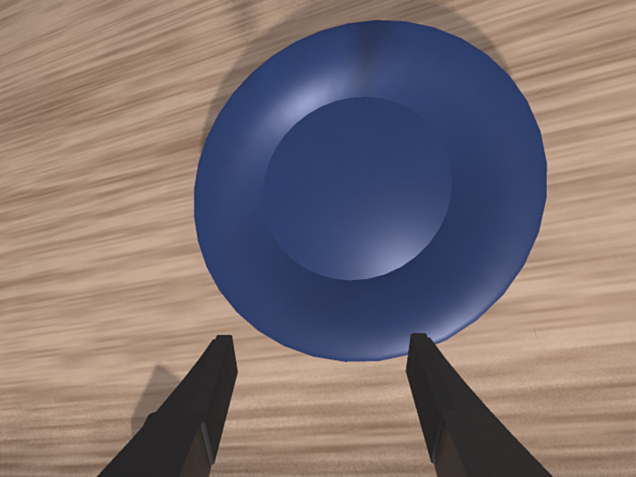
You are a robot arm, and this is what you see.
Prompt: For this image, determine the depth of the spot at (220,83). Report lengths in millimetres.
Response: 267 millimetres.

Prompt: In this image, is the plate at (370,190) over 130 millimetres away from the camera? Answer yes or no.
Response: Yes.

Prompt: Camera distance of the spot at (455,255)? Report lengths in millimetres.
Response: 191 millimetres.

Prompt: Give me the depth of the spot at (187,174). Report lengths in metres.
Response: 0.261 metres.

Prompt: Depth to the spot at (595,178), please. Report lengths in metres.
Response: 0.188 metres.

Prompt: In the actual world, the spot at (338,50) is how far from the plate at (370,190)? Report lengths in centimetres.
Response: 9.5 centimetres.

